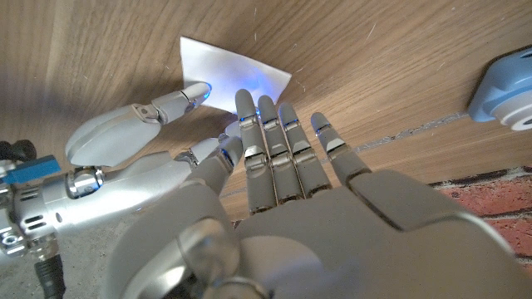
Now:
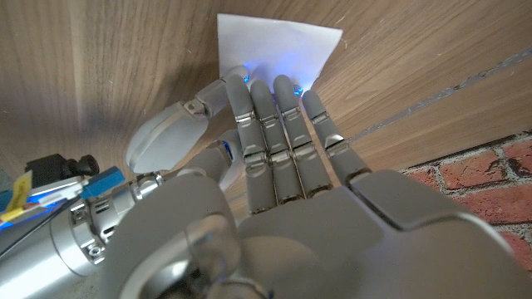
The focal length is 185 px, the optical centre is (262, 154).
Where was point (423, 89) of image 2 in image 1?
[368, 134]
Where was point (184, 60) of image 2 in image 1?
[162, 73]
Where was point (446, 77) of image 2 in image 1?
[385, 128]
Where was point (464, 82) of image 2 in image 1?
[398, 135]
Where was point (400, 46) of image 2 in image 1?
[347, 98]
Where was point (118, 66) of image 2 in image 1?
[96, 66]
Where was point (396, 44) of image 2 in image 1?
[343, 96]
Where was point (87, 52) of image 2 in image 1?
[66, 48]
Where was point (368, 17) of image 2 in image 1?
[321, 73]
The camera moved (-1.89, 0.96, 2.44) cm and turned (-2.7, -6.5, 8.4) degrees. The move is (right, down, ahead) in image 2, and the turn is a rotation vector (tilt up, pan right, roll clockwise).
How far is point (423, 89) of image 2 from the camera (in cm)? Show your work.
Match in image 1: (368, 134)
Lens distortion: small
With the camera's turn undone = (368, 134) rotated by (2.7, 6.5, -8.4) degrees = (394, 105)
Disparity in x = 394 - 423 = -29 px
Pixels from centre = 394 - 262 = 132 px
Depth = (focal length · move right - pixels from centre · move ahead) / disparity = (185 · (-1.89) - 132 · 2.44) / (-29) = (-349.65 - 322.08) / (-29) = -671.73 / (-29) = 23.2 cm
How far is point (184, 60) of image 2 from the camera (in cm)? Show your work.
Match in image 1: (162, 73)
Lens distortion: small, but non-square pixels can throw off triangulation
Estimated depth ≈ 17.3 cm
